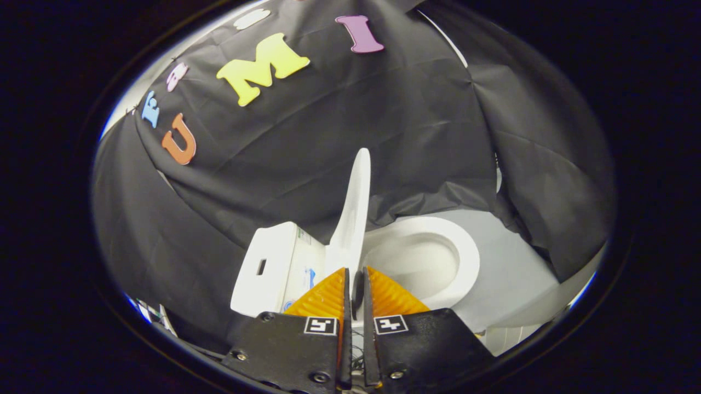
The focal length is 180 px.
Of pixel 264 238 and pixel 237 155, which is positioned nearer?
pixel 264 238

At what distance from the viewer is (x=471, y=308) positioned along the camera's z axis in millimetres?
468

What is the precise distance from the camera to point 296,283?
397 millimetres

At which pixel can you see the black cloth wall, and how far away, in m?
(306, 137), 0.802 m

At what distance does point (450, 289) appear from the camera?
14.25 inches

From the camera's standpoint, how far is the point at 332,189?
1055 millimetres

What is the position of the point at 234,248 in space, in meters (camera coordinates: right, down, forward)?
(-0.891, 0.415, 1.026)

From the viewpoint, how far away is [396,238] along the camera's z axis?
0.54 meters

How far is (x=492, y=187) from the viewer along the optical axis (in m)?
0.84

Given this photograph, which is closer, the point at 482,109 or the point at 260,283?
the point at 260,283

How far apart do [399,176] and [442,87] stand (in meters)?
0.67

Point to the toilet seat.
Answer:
(465, 258)

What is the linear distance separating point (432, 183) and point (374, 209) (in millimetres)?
461

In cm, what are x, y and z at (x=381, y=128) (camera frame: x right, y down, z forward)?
(13.2, -41.5, 82.9)

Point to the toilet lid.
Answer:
(354, 213)

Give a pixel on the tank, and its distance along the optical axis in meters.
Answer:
(262,268), 0.412 meters

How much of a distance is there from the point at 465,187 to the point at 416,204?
382mm

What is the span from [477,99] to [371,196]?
0.95 metres

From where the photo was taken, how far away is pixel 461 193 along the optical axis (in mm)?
998

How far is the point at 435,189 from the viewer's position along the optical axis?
1084mm

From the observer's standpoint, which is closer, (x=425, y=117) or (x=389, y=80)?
(x=389, y=80)
